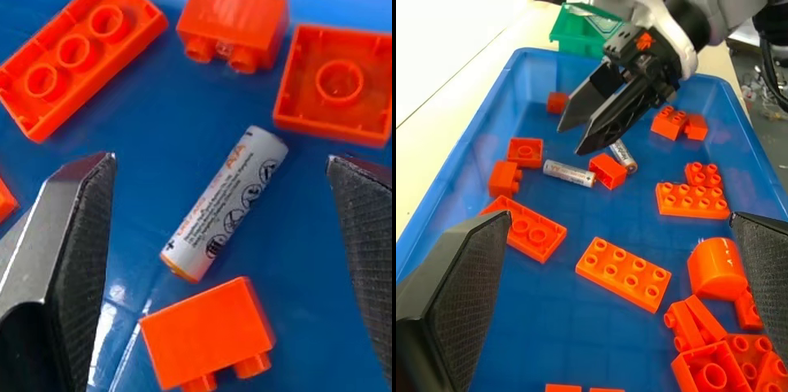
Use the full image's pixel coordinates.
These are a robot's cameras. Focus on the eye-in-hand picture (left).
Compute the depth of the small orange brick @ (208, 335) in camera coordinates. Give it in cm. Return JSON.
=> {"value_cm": 12.0}
